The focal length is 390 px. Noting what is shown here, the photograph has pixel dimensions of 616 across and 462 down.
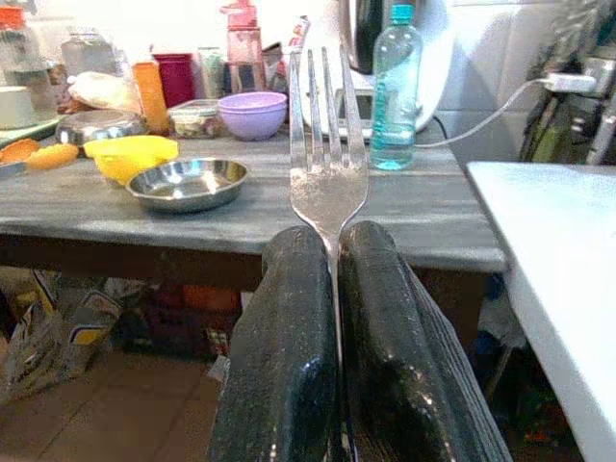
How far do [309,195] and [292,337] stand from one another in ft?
0.207

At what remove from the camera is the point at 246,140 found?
0.801 metres

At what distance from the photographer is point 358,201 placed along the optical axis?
11.2 centimetres

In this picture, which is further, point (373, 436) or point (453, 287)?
point (453, 287)

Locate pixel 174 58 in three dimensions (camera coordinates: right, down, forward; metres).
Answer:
(-0.345, -0.426, 0.993)

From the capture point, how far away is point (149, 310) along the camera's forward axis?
3.860 ft

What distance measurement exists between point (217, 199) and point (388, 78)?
29.5 cm

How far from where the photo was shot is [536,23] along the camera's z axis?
87.6cm

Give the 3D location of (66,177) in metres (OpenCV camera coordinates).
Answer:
(-0.389, -0.076, 0.621)

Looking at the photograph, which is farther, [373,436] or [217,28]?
[217,28]

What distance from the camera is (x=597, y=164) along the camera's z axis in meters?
0.625

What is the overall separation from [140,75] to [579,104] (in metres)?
0.846

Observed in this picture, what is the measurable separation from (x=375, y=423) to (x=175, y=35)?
1.166 meters

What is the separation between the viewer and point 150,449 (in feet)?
3.164

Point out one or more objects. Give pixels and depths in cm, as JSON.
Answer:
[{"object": "fork", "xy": [329, 193], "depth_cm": 11.6}]

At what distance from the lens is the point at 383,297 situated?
65mm

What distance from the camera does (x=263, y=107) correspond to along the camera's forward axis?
0.762m

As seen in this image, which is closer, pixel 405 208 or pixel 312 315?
pixel 312 315
